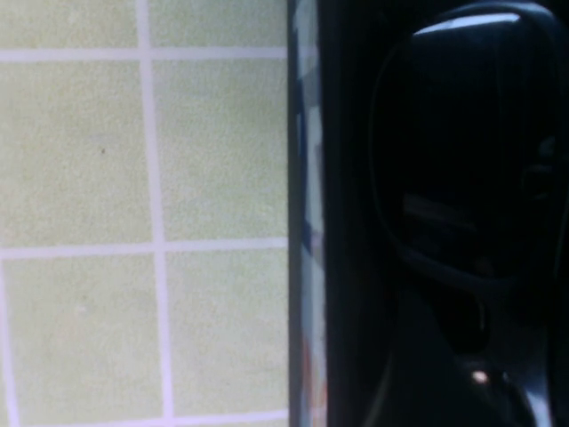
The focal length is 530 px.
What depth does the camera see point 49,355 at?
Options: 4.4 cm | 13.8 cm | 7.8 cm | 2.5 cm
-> 13.8 cm
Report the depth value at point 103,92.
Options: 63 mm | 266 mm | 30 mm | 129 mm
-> 129 mm
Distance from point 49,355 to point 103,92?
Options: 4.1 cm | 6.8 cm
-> 6.8 cm
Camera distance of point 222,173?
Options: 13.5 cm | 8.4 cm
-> 13.5 cm
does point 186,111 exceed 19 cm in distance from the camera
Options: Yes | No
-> No
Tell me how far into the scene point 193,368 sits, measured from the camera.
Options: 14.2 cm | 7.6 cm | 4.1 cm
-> 14.2 cm
